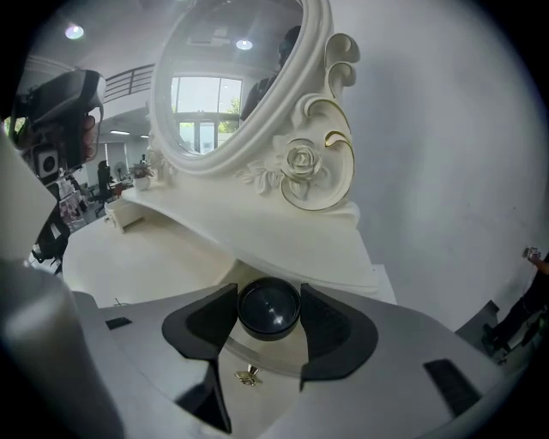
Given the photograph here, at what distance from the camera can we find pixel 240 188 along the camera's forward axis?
26.6 cm

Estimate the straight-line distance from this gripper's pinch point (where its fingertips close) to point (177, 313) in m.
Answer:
0.07

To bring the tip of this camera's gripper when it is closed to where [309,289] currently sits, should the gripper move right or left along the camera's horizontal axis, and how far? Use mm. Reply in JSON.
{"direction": "right", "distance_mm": 33}

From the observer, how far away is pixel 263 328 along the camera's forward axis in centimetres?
8.2

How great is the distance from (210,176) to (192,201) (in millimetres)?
77

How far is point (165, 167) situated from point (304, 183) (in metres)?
0.45

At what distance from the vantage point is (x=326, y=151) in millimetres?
179

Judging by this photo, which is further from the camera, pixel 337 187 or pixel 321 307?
pixel 337 187

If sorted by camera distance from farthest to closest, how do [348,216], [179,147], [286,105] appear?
[179,147] > [348,216] > [286,105]

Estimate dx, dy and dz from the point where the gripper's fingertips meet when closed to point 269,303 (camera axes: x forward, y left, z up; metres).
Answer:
(-0.014, -0.003, -0.016)

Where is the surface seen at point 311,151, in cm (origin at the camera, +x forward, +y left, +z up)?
(18.1, -5.7, 10.1)

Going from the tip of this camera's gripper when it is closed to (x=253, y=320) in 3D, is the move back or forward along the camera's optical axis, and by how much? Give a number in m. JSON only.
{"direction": "back", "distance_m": 0.021}

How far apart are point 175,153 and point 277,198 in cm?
32.5

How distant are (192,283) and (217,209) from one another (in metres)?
0.15

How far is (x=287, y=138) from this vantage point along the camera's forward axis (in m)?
0.19

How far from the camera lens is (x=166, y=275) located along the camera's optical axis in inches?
7.31

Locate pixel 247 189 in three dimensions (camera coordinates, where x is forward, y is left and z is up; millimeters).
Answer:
(262, 56, 59)

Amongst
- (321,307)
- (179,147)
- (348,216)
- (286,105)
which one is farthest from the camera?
(179,147)

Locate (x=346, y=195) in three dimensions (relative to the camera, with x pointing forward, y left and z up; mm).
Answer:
(194, -118, 37)

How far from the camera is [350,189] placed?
187mm

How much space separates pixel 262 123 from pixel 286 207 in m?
0.16

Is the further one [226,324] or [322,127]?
[322,127]

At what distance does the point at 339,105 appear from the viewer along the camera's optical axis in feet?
0.46

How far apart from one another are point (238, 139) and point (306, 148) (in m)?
0.12

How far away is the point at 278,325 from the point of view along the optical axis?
8.3 cm

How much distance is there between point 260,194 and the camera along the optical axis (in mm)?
255

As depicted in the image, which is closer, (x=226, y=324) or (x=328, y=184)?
(x=226, y=324)
